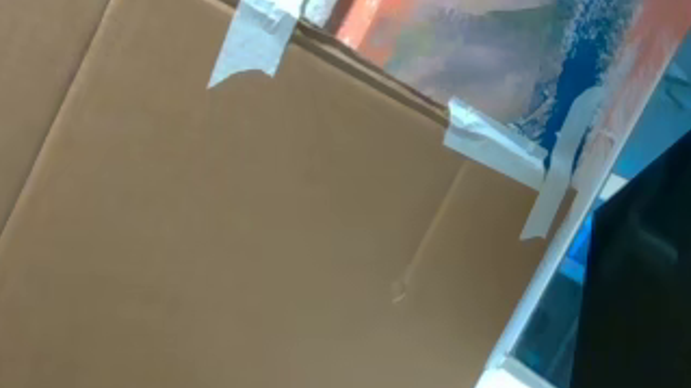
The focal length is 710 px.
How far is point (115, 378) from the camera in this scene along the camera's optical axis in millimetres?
566

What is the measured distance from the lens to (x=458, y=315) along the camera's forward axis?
79.9cm

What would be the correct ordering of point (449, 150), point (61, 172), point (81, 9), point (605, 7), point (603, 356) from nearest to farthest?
point (81, 9), point (61, 172), point (449, 150), point (605, 7), point (603, 356)

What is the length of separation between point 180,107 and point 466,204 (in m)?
0.341

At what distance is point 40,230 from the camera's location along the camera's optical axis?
1.593ft

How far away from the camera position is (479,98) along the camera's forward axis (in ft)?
2.262

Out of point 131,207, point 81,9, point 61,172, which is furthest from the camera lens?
point 131,207

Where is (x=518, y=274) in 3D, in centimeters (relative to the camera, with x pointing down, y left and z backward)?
(9.7, -21.2, -84.1)

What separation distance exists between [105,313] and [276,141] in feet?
0.597

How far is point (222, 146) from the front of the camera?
541 millimetres

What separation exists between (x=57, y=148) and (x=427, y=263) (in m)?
0.391

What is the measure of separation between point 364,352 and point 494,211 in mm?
209

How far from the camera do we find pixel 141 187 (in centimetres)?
51.6

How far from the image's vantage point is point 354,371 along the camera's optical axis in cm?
73.1

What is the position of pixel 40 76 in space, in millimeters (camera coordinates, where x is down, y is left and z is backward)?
(-72, 186, -449)

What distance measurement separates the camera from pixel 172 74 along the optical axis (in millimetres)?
498

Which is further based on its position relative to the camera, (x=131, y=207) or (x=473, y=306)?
(x=473, y=306)

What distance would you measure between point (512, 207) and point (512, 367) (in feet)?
0.747

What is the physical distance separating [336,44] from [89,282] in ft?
0.849

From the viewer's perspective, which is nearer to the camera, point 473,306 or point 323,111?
point 323,111

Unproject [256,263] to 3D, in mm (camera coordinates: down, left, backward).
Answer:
(59, 73, -602)

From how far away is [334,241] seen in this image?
64.5 centimetres
